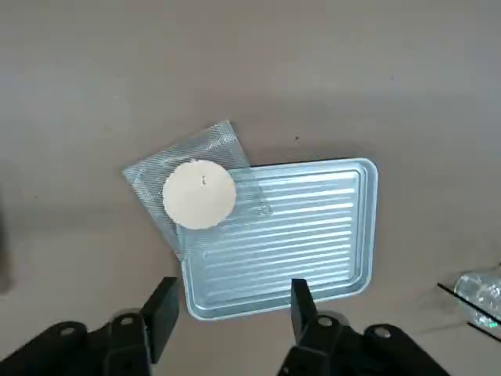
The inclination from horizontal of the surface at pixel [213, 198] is 3°.
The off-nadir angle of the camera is 18°.
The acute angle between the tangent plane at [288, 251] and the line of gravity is 90°.
